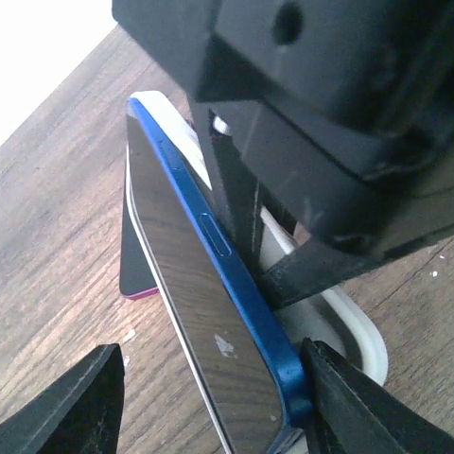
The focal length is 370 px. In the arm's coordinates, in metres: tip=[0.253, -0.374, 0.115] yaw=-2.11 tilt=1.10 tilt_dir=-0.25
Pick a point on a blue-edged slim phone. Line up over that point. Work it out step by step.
Blue-edged slim phone: at (253, 390)
Where the gripper would land: (240, 377)
Offset right in the picture ≈ 0.003 m
Offset up in the picture ≈ -0.004 m
Picture right, in the arm's axes = (cos(yaw), sin(yaw)) = (cos(-2.11), sin(-2.11)) = (-0.513, -0.858)
Picture up, in the arm's axes = (-sin(yaw), cos(yaw)) = (0.858, -0.513)
Move = offset right * picture right + offset up * picture up = 0.003 * (-0.513, -0.858) + (-0.004) * (0.858, -0.513) = (-0.005, -0.001) m
Goal = tip + move = (0.253, -0.374) + (-0.005, -0.001) = (0.248, -0.375) m
Length of the move = sqrt((-0.005)^2 + (-0.001)^2) = 0.005 m
Lined up before moving (within 0.02 m)? 0.005 < 0.02, so yes
